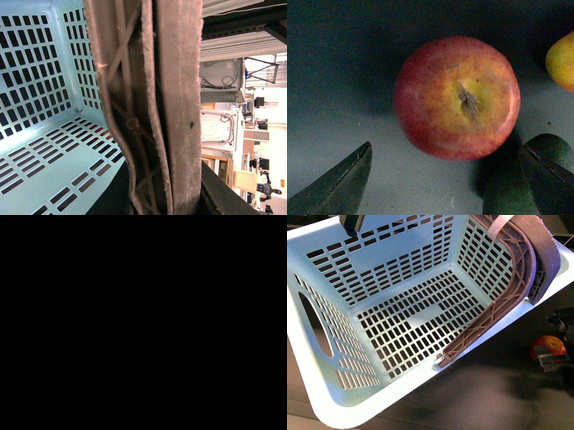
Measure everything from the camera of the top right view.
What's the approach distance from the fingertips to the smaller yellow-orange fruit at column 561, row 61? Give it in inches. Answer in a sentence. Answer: In the pointing direction, the distance still to close between the jaws and the smaller yellow-orange fruit at column 561, row 61 is 2.1 inches.
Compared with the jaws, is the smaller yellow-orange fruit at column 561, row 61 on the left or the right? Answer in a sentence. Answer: To reach the smaller yellow-orange fruit at column 561, row 61, the hand has to go right.
